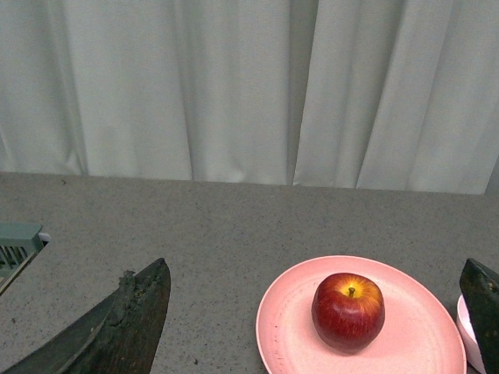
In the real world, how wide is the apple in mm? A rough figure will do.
The apple: about 76 mm.

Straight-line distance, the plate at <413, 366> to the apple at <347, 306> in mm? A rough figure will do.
Somewhere around 111 mm.

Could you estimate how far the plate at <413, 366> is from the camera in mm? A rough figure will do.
It's roughly 379 mm from the lens.

